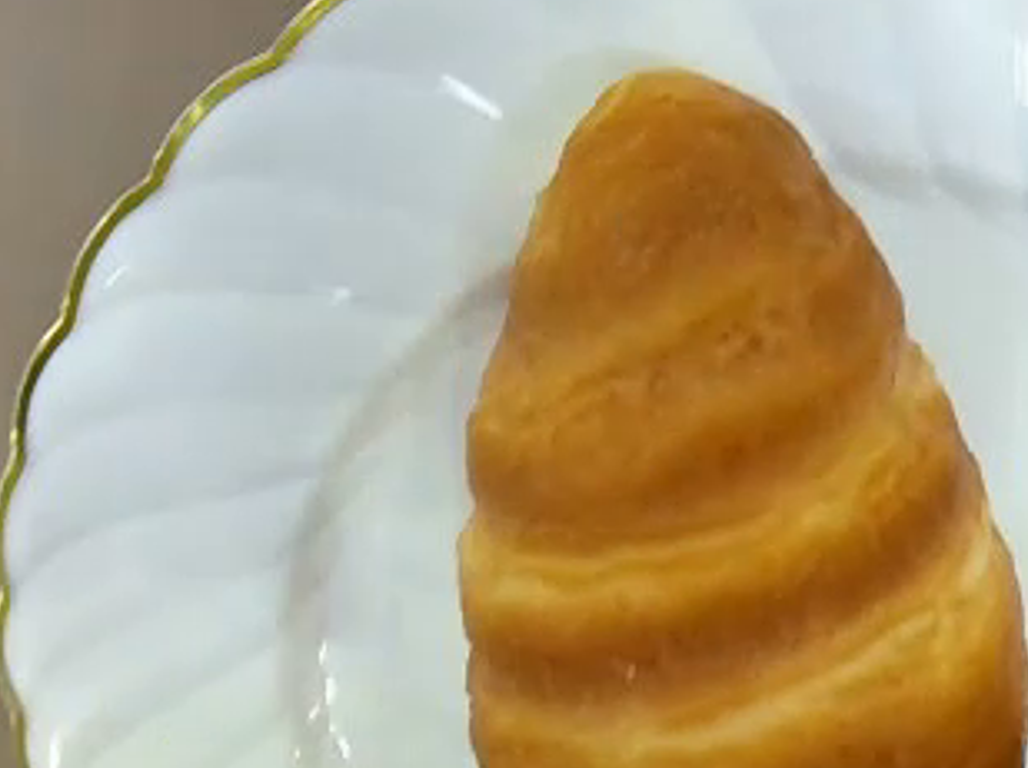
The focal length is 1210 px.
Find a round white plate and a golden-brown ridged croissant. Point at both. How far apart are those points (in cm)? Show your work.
Round white plate: pixel (164, 457), depth ~ 14.2 cm
Golden-brown ridged croissant: pixel (730, 543), depth ~ 12.1 cm
Gap in the image plane ~ 6.7 cm
Depth gap = 14.2 - 12.1 = 2.1 cm
Total distance = sqrt(gap in the image plane**2 + depth gap**2) = sqrt(6.7**2 + 2.1**2) = 7.0 cm
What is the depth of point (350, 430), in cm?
14.7
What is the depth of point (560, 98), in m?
0.130
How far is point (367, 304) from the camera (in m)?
0.139
